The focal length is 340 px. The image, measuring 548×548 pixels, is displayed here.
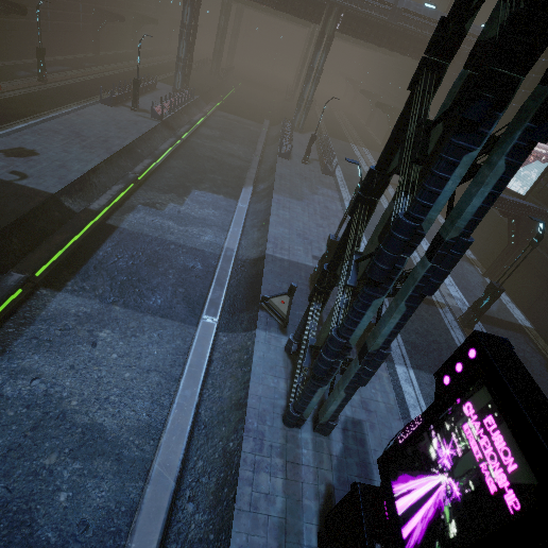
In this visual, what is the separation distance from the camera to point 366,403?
11.2 metres

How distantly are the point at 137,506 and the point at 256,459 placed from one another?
2946mm

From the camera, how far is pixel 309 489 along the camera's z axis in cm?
855

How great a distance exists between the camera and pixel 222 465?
8.88 metres

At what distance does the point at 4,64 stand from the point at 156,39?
40.4 metres

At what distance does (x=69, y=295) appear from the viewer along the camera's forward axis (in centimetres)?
1222

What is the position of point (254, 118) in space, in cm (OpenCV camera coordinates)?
(-256, -1981, 4246)

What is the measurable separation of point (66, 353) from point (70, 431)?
2.59 m

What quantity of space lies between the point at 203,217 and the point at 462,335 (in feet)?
47.6

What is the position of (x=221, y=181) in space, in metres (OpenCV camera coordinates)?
(-3.83, -6.73, 24.20)

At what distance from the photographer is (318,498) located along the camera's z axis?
8.44 metres

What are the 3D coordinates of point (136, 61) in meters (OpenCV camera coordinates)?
(-18.66, -28.82, 44.44)

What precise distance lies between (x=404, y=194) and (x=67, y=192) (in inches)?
621

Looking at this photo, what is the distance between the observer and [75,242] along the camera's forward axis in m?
14.2

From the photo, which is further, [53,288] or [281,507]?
[53,288]

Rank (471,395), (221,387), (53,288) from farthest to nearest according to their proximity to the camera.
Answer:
1. (53,288)
2. (221,387)
3. (471,395)

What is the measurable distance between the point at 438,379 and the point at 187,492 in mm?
6783

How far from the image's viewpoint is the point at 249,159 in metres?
29.5

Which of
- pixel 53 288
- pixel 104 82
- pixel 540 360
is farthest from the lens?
pixel 104 82

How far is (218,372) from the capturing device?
11463 millimetres

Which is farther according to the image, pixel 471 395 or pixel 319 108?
pixel 319 108

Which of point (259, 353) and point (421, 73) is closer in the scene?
point (421, 73)

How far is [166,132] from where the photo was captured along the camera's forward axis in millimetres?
27761
